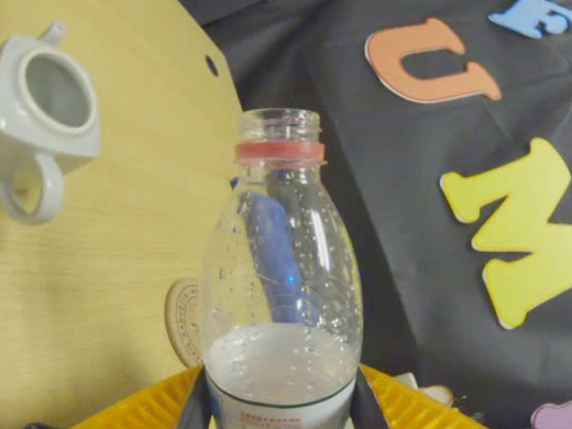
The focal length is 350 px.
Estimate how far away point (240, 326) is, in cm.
10.3
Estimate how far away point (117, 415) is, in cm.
8.6
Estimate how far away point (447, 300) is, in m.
0.588
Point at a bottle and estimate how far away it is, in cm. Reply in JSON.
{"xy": [282, 307], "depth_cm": 10.1}
